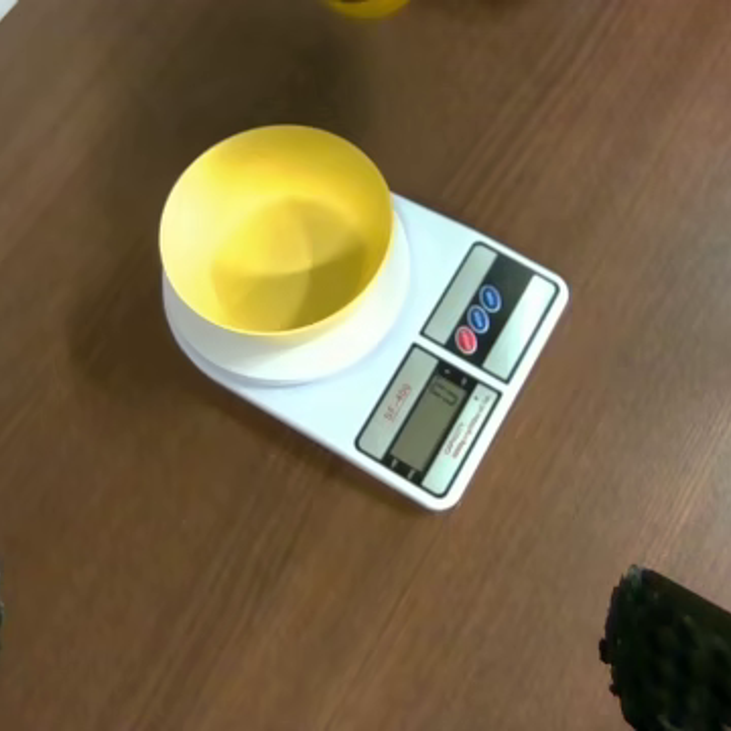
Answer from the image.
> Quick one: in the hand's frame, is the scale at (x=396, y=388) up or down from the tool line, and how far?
98 millimetres down
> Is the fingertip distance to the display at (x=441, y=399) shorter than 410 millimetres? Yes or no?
yes
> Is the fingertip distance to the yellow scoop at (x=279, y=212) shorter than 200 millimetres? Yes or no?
no
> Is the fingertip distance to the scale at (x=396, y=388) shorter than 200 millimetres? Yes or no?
no
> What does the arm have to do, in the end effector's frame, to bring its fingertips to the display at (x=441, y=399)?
69 millimetres to the right / 102 millimetres down / 245 millimetres forward
